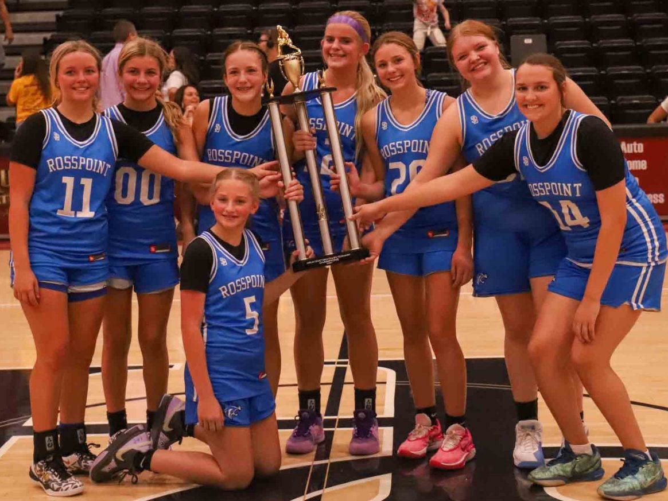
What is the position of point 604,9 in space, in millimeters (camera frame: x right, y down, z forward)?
(3396, -3025, 11771)

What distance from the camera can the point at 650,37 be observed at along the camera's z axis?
1136 cm

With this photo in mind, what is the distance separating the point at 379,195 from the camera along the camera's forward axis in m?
3.62

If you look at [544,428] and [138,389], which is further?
[138,389]

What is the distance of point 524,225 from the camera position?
3388mm

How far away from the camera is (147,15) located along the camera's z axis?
11.8m

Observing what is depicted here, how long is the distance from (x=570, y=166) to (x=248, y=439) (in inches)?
57.0

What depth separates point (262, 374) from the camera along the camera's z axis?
11.1 feet

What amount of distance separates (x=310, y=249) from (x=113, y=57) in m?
4.78

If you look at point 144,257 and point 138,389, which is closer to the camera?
point 144,257

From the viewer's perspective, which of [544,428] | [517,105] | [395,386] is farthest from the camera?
[395,386]

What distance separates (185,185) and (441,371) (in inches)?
48.5

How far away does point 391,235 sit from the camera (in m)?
3.62

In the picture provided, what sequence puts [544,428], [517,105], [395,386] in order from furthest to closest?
[395,386], [544,428], [517,105]

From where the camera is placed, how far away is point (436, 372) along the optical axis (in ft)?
16.2

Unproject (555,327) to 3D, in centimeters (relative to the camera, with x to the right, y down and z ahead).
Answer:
(75, 26, 316)

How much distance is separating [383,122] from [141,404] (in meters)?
1.83

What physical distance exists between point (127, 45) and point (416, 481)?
1.95 meters

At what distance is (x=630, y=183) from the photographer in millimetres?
3208

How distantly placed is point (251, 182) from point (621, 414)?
1.49 m

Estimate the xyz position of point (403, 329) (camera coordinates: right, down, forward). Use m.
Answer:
(0.27, 0.31, 3.69)

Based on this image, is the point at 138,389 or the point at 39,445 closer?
the point at 39,445

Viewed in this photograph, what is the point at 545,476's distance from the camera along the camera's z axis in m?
3.27
